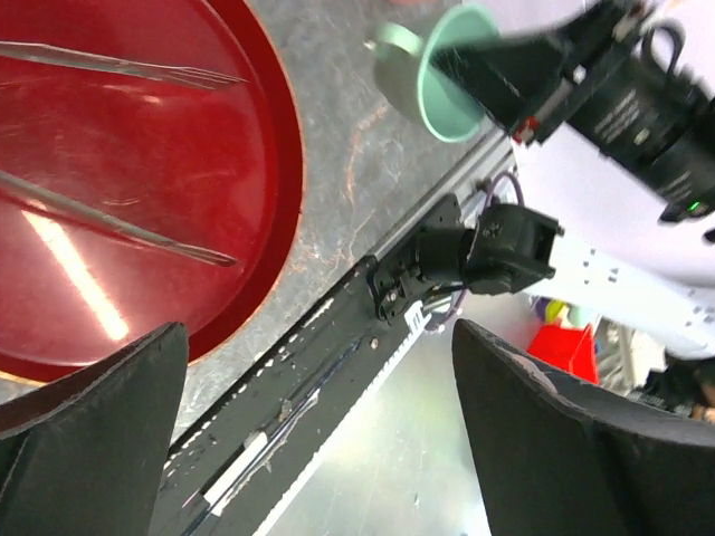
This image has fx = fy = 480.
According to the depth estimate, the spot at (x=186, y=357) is 14.2 cm from the camera.
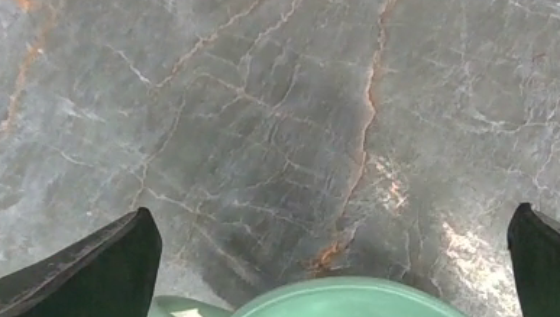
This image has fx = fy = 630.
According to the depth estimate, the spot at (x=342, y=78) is 22.6 cm from the camera.
